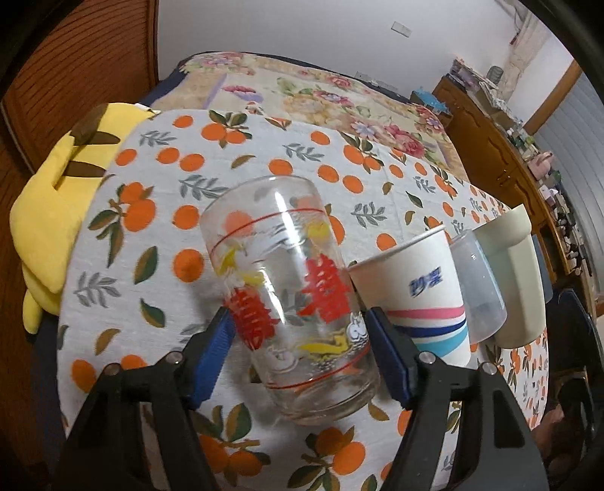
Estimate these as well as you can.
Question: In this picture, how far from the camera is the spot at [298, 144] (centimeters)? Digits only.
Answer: 20.2

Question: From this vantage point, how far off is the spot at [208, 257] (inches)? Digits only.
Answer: 5.4

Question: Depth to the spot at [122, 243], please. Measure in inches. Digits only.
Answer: 4.7

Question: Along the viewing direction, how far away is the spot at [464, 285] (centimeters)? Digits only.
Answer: 13.5

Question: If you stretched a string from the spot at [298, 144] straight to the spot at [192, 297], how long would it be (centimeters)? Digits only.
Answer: 16.2

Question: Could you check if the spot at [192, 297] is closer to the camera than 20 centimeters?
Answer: yep

